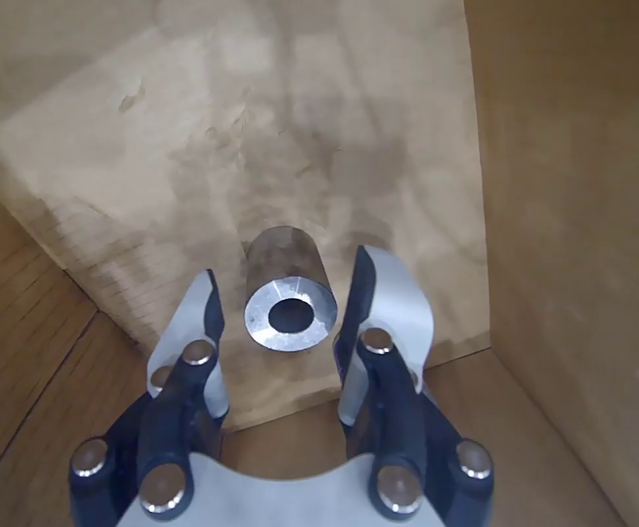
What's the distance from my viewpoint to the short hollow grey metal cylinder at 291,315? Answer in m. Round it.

0.13 metres

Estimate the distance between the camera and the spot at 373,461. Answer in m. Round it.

0.07 metres

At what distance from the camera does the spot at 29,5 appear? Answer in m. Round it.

0.10 metres

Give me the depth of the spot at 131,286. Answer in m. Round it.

0.17 metres

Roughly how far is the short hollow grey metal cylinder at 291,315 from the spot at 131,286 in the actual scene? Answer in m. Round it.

0.10 metres

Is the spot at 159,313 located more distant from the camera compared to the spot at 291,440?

no

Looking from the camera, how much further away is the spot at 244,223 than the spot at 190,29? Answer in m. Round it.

0.04 metres

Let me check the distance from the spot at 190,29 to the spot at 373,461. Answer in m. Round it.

0.15 metres

